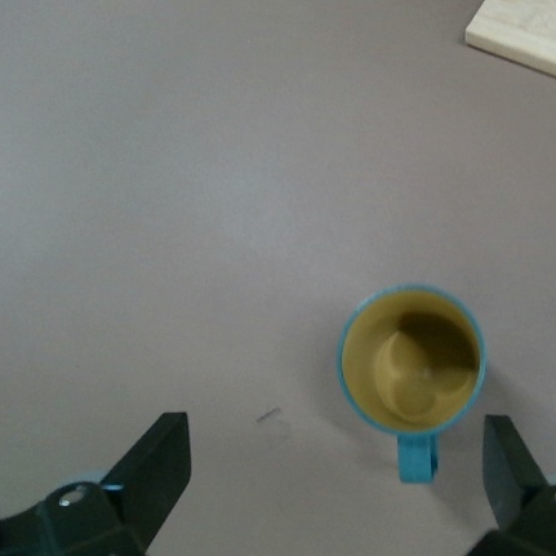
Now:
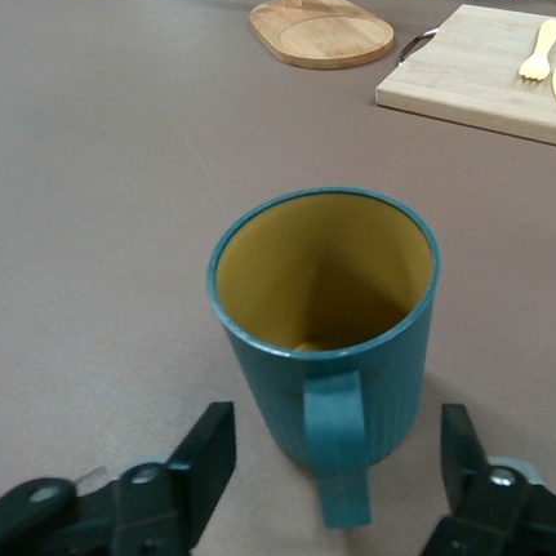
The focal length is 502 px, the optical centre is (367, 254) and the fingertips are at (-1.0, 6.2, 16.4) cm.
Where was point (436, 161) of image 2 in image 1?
[518, 131]
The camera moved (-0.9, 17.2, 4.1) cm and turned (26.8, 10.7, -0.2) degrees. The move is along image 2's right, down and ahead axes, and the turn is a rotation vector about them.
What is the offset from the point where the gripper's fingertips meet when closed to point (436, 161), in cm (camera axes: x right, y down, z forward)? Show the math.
In image 1: (518, 131)
Lens distortion: small
With the camera's turn undone = (518, 131) rotated by (-26.8, -10.7, 0.2) degrees = (418, 371)
Parallax in y = 371 − 161 = 210 px
Pixels from centre = 371 − 254 = 117 px
Depth = (focal length × move down − pixels from centre × move ahead) ÷ parallax = (502 × 17.2 − 117 × 4.1) ÷ 210 = (8634.4 − 479.7) ÷ 210 = 8154.7 ÷ 210 = 38.8 cm
Right of the camera = (x − centre x) × depth ÷ focal length = (436 − 367) × 38.8 ÷ 502 = 5.3 cm
Down from the camera = (y − centre y) × depth ÷ focal length = (161 − 254) × 38.8 ÷ 502 = -7.2 cm
From the fingertips = (right, down, depth) − fingertips = (5.3, -7.2, 38.8) − (-1.0, 6.2, 16.4) = (6.3, -13.4, 22.4) cm
Would closing now pinch that exact spot? no
